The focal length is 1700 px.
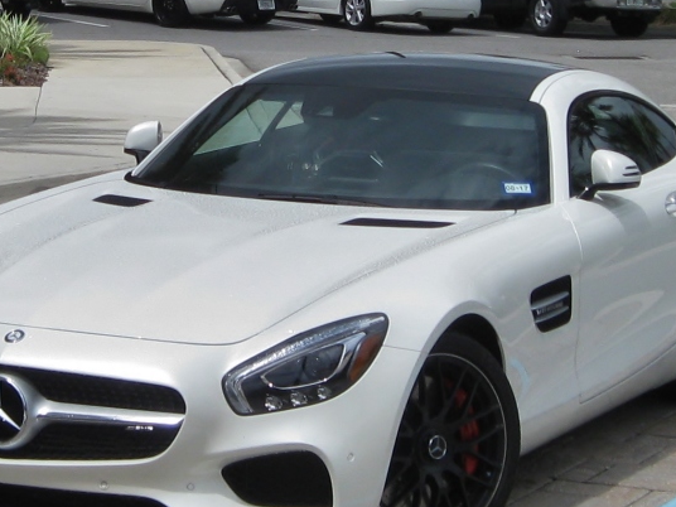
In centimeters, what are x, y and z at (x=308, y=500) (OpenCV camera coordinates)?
(-8, 67, 467)

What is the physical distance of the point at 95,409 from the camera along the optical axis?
15.2ft

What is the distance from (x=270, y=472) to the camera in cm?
465

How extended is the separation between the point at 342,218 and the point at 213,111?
1.18 m

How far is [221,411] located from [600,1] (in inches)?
897

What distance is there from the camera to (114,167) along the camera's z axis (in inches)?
489

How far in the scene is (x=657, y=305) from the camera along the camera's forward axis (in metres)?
6.34

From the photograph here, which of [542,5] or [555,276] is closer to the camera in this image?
[555,276]

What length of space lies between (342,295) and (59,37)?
20760 mm

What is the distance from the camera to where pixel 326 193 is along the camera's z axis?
5.96 metres

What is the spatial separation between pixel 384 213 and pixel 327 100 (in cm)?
82

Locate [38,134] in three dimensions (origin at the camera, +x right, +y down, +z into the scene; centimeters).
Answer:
(-248, -99, 1398)

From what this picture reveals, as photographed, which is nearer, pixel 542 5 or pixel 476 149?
pixel 476 149

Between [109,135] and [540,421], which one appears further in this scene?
[109,135]

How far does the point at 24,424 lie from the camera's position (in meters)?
4.66

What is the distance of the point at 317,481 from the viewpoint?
4.66 metres

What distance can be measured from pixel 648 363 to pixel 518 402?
43.6 inches

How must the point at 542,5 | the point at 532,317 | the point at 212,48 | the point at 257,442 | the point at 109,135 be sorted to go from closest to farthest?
the point at 257,442, the point at 532,317, the point at 109,135, the point at 212,48, the point at 542,5

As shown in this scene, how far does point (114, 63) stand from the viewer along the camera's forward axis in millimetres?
20508

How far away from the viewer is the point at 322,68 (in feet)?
21.7

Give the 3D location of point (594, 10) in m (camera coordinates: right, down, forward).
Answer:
(4.08, -3.87, 27.24)

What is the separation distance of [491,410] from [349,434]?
0.62m

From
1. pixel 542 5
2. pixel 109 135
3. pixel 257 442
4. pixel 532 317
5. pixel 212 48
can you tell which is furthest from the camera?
pixel 542 5
